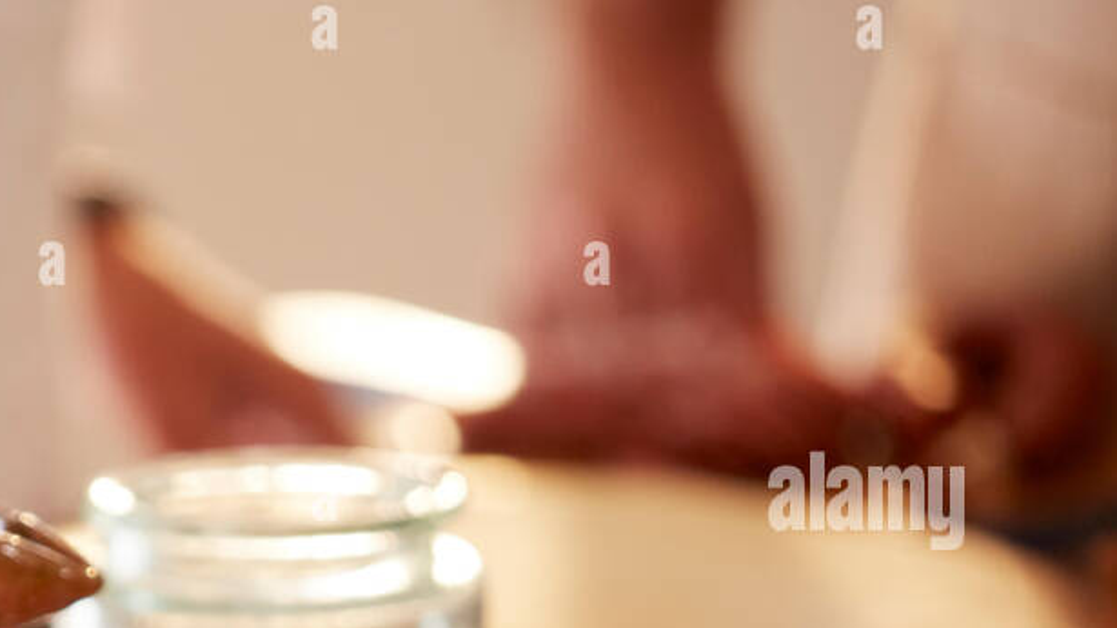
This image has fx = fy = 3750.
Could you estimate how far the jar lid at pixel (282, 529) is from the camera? Roughly 0.988 m from the viewpoint.
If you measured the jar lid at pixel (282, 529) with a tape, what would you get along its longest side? 0.104 m, roughly.
